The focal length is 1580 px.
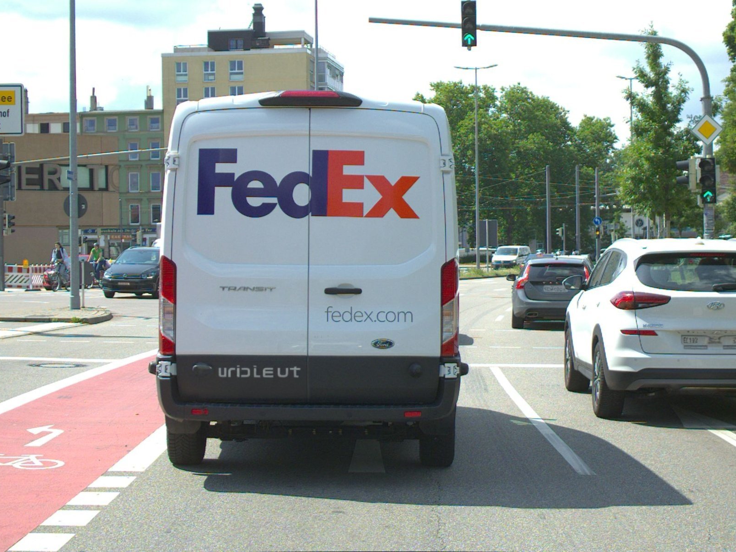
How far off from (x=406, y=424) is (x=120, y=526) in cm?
195

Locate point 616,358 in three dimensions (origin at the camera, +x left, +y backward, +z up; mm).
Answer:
(-2224, -14093, -729)

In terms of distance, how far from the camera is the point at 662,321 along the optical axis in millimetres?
13391

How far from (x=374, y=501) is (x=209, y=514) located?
1061mm

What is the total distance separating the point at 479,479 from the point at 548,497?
839 millimetres

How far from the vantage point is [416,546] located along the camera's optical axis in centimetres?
821

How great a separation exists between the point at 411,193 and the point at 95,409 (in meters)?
6.03

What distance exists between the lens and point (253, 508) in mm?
9315

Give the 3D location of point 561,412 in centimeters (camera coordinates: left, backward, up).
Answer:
(-184, -1496, -128)

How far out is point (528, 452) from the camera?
468 inches

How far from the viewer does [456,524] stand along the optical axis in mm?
8933

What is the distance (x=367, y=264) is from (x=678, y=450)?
3.68 meters

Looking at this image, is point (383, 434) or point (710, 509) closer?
point (710, 509)

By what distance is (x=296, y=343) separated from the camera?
32.1ft

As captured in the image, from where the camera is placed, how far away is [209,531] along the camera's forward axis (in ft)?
28.3

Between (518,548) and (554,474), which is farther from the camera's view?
(554,474)

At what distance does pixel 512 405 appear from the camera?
51.0 ft

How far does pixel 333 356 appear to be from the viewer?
977cm

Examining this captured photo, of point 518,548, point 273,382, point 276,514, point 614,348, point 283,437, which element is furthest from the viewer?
point 614,348

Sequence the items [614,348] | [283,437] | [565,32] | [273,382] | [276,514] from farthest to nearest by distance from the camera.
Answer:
1. [565,32]
2. [614,348]
3. [283,437]
4. [273,382]
5. [276,514]

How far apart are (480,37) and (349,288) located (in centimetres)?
1839

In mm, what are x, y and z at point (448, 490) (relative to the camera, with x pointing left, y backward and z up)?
(-518, -10133, -1371)

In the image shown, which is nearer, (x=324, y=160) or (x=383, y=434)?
(x=324, y=160)
